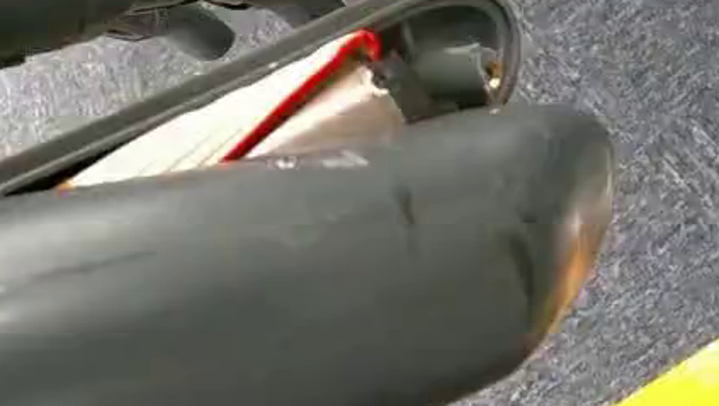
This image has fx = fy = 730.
> How do pixel (667, 28) and pixel (707, 327) compare, which is closer to the camera? Return JSON.
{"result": "pixel (707, 327)"}
> Pixel (626, 157) and pixel (646, 367): distance? Answer in cm. Return JSON.
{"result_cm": 18}
> What's the depth to pixel (554, 389)? Answer in cm. Return JSON.
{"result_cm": 58}
> What's the range from the camera to pixel (626, 157)? Answer in cm. Return JSON.
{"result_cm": 62}
> Report the depth value at pixel (633, 306). Answer in cm. Return JSON.
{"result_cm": 58}
